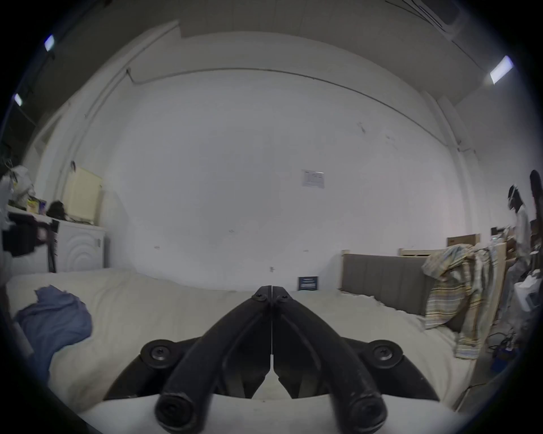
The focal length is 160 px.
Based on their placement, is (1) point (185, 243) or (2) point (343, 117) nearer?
(1) point (185, 243)

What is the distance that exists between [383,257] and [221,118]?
1.79m

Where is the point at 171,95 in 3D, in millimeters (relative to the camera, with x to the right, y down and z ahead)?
(-1262, -1539, 1387)

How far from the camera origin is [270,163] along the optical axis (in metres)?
1.35

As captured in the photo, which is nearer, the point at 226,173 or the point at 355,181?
the point at 226,173

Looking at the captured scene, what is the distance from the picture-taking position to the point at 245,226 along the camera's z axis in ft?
4.05

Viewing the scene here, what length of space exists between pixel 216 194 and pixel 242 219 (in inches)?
11.93

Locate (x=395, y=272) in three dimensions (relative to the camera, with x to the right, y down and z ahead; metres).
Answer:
(0.629, 0.278, 0.623)

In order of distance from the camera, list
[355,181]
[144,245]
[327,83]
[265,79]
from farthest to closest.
[327,83], [265,79], [355,181], [144,245]

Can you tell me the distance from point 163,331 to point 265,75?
2628mm

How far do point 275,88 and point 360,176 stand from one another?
1.46 metres

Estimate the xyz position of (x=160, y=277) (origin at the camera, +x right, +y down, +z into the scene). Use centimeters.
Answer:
(-91.0, 49.2, 106.1)

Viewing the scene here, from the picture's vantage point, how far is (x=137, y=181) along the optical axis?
1.17m

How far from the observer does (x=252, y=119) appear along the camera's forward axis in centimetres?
141.9

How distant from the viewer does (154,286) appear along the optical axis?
81.8 cm

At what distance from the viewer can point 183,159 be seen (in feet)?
4.14

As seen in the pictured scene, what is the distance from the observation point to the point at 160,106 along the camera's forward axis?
1341 millimetres

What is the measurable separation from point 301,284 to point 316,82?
2.56m

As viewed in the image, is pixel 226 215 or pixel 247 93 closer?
pixel 226 215

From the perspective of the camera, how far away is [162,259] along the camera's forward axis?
1.09 m

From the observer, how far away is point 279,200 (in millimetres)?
1306

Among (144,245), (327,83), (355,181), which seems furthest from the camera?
(327,83)

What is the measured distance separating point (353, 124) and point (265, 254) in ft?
5.97
